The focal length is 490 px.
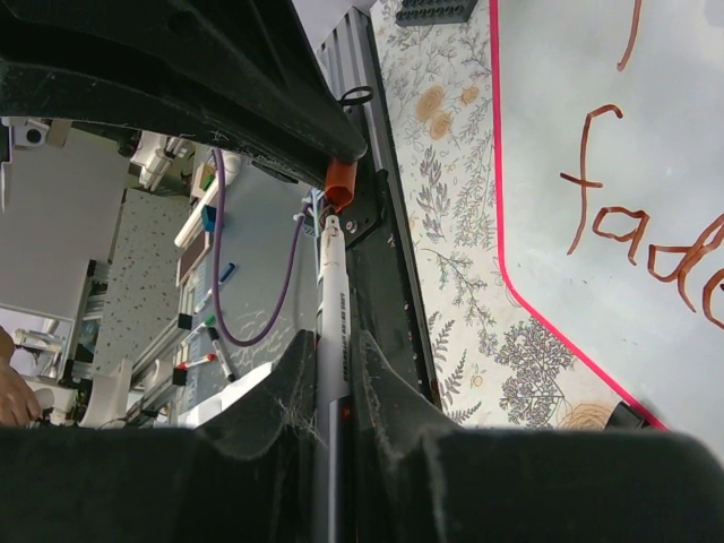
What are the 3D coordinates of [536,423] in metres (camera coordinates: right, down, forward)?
(0.115, 0.100, 0.326)

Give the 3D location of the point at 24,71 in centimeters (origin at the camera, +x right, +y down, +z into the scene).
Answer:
(-9.1, -5.4, 12.6)

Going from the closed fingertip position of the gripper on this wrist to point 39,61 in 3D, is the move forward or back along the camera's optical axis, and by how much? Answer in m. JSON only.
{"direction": "back", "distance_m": 0.021}

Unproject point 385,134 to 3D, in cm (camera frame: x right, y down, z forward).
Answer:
(2.6, -15.9, 57.0)

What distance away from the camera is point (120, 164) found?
259.3 cm

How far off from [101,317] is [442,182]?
2162mm

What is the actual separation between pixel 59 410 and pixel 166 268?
155.1 cm

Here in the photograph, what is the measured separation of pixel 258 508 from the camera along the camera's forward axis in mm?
40

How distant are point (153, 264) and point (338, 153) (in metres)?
2.473

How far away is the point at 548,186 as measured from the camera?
0.256 meters

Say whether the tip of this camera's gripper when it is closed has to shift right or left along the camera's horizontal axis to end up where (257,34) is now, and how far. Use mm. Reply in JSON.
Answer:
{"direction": "left", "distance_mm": 28}

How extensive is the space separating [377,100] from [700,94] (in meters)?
0.474

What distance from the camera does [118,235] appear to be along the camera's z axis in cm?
240.0

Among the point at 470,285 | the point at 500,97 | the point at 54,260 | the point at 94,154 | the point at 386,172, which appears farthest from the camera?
the point at 94,154

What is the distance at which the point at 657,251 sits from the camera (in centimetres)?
20.6

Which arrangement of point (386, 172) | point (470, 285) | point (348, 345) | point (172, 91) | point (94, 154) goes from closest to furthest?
1. point (348, 345)
2. point (172, 91)
3. point (470, 285)
4. point (386, 172)
5. point (94, 154)

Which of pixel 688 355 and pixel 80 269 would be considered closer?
pixel 688 355

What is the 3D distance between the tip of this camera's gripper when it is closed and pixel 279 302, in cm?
48.8

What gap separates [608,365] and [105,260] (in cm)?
254.4

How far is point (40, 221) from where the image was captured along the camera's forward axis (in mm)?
2241

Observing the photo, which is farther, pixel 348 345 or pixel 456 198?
pixel 456 198

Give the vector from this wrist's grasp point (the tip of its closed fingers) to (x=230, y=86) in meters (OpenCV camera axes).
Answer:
(-0.035, -0.080, 0.009)

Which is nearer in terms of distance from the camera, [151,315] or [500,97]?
[500,97]

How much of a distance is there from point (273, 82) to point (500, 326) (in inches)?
10.41

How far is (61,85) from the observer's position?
13.7 cm

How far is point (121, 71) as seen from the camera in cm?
14.6

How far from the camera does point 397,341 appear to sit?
448 mm
